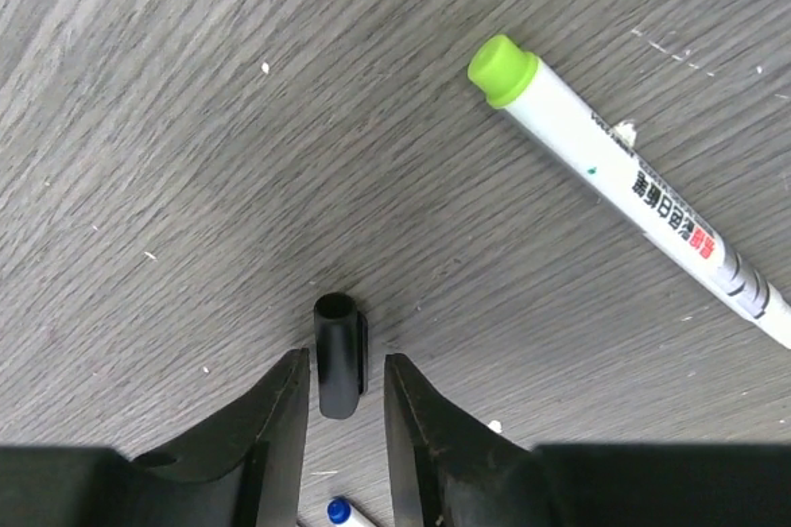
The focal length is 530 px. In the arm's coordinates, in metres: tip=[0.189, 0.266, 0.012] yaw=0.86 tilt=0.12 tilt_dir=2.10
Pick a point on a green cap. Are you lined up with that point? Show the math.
Green cap: at (501, 70)
Going straight down, the gripper lands at: (344, 359)
Gap right in the picture: about 0.027 m
Gap up in the picture: about 0.082 m
Picture right, in the arm's axes = (cos(yaw), sin(yaw)) = (cos(0.86), sin(0.86)) = (0.652, 0.758)
Picture up, in the arm's axes = (-sin(yaw), cos(yaw)) = (-0.758, 0.652)
Move = gap right * picture right + gap up * picture up = 0.027 * (0.652, 0.758) + 0.082 * (-0.758, 0.652) = (-0.045, 0.074) m
Goal = tip + move = (0.189, 0.266) + (-0.045, 0.074) = (0.144, 0.340) m
Length of the move = sqrt((-0.045)^2 + 0.074^2) = 0.087 m
Lined up (within 0.02 m)? 0.087 >= 0.02, so no
